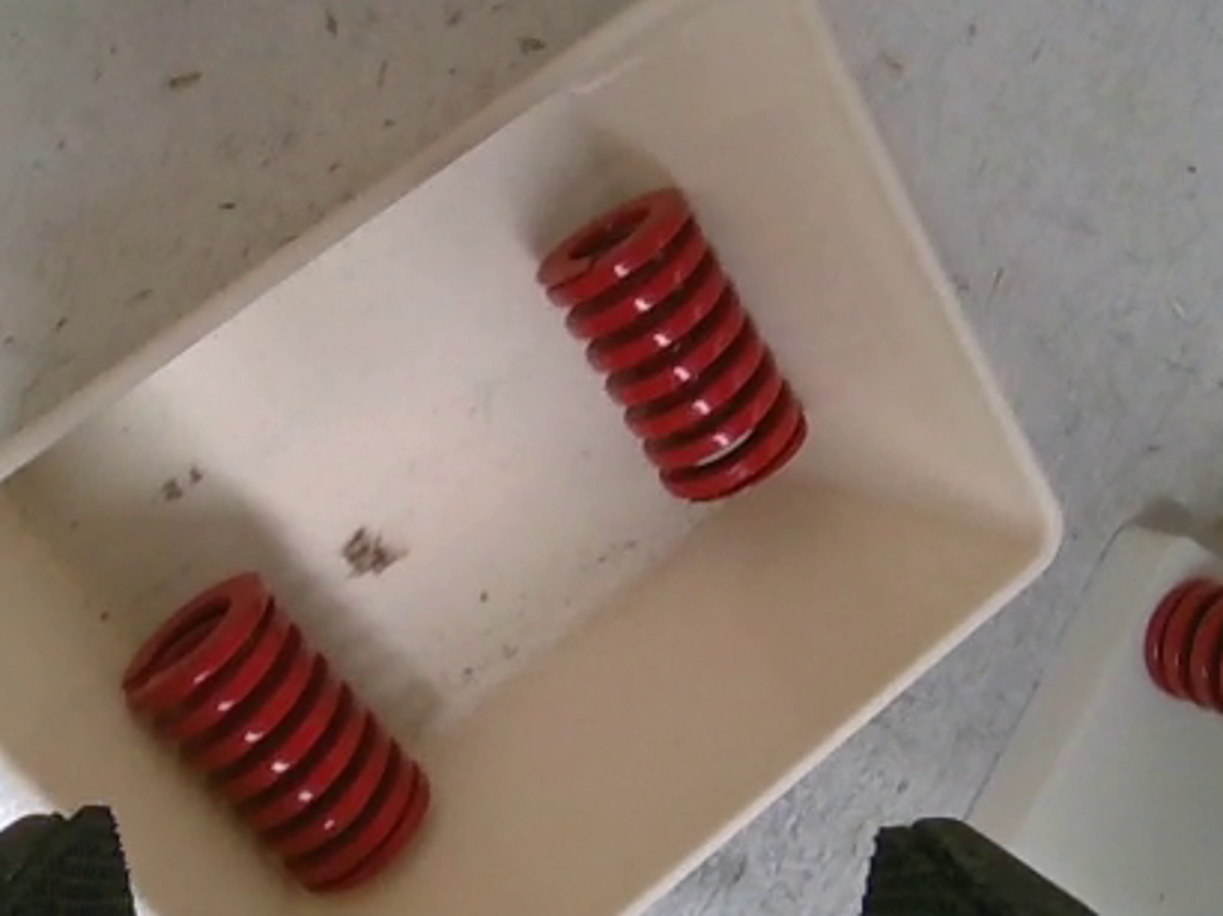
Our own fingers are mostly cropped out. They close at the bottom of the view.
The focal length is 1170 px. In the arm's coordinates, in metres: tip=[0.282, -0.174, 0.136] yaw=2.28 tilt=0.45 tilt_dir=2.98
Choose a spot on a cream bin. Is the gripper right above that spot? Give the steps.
Cream bin: at (884, 642)
Spot straight below the gripper: (274, 555)
Error right in the image: about 0.088 m
Error up in the image: about -0.010 m
Image right, in the arm's axes = (cos(yaw), sin(yaw)) = (cos(2.28), sin(2.28)) = (-0.651, 0.759)
Image up, in the arm's axes = (-sin(yaw), cos(yaw)) = (-0.759, -0.651)
Move = error right * image right + error up * image up = 0.088 * (-0.651, 0.759) + (-0.010) * (-0.759, -0.651) = (-0.050, 0.073) m
New position = tip + move = (0.282, -0.174) + (-0.050, 0.073) = (0.232, -0.101) m
Length of the move = sqrt((-0.050)^2 + 0.073^2) = 0.088 m
Lined up (within 0.02 m)? 0.088 >= 0.02, so no
